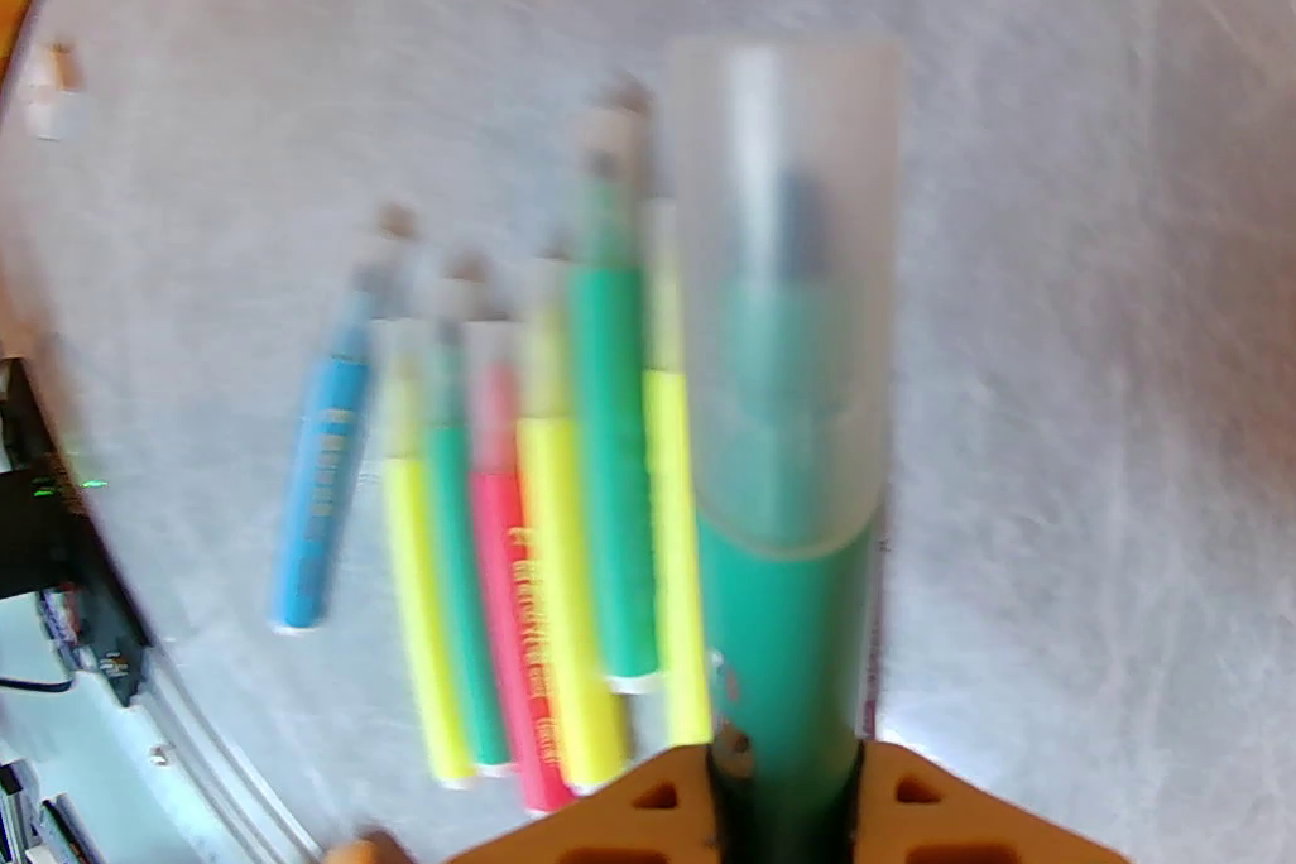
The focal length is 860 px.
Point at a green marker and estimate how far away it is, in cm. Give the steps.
Position in the image: (608, 270)
Edge pixels: (578, 399), (641, 398)
Size in the image = sqrt((641 - 578)^2 + (399 - 398)^2) = 63 px
Physical size: about 1.4 cm
Distance = focal length * physical size / size in the image = 860 * 1.4 / 63 = 19.1 cm
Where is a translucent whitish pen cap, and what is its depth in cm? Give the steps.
Position in the image: (546, 351)
Edge pixels: (543, 258), (546, 416)
Size in the image = sqrt((546 - 543)^2 + (416 - 258)^2) = 158 px
Physical size: about 3.7 cm
Distance = focal length * physical size / size in the image = 860 * 3.7 / 158 = 20.1 cm
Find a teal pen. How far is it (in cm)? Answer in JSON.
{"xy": [461, 301], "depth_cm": 20.5}
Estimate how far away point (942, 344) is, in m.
0.170
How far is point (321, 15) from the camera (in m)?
0.226
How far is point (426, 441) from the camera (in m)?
0.199
